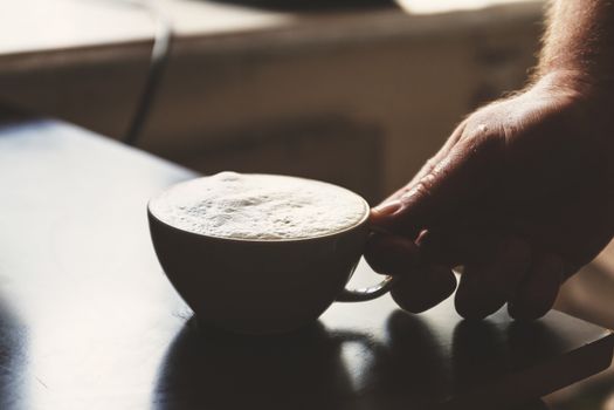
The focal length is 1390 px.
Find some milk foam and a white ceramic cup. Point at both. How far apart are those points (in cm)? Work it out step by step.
Milk foam: at (257, 207), depth ≈ 66.1 cm
White ceramic cup: at (262, 275), depth ≈ 63.3 cm
Offset across the image ≈ 3.1 cm
Depth offset = 66.1 − 63.3 = 2.8 cm
Total distance = √(offset across the image² + depth offset²) = √(3.1² + 2.8²) = 4.2 cm
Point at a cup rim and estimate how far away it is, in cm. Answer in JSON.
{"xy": [260, 239], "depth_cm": 62.9}
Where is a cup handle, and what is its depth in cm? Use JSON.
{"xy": [367, 292], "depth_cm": 68.3}
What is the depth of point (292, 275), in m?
0.637
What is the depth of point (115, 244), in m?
0.776
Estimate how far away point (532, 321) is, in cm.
69.2
